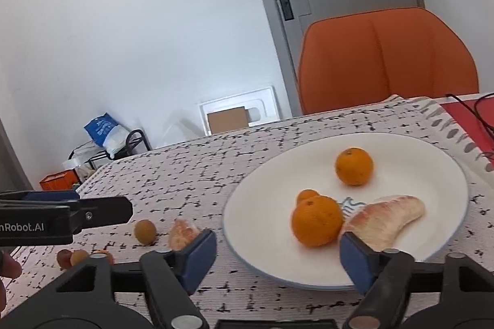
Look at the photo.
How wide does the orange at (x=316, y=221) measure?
4.0 centimetres
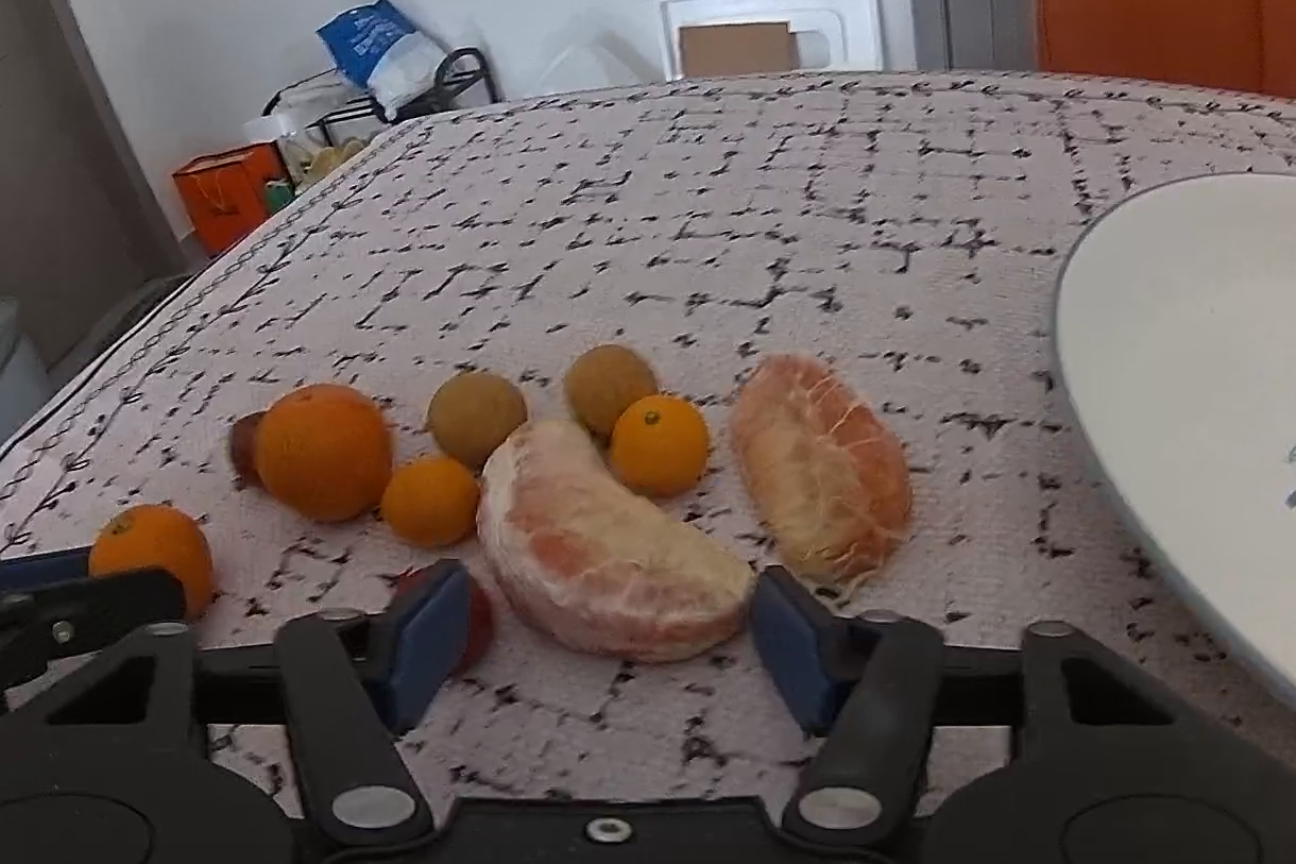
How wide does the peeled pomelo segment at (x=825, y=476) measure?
3.6 centimetres
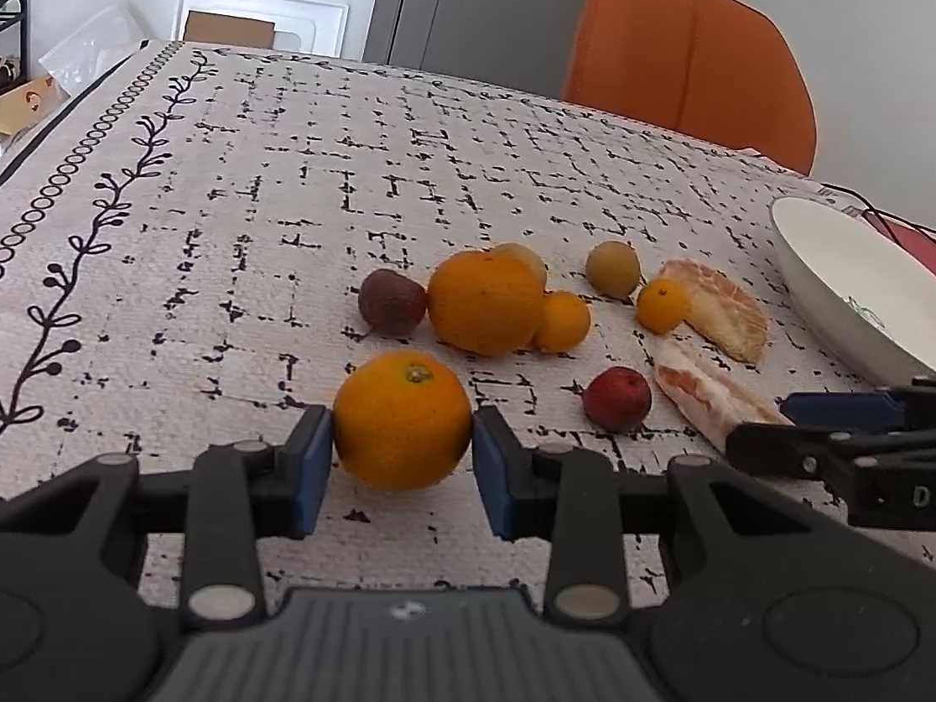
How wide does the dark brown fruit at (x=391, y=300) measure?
2.5 centimetres
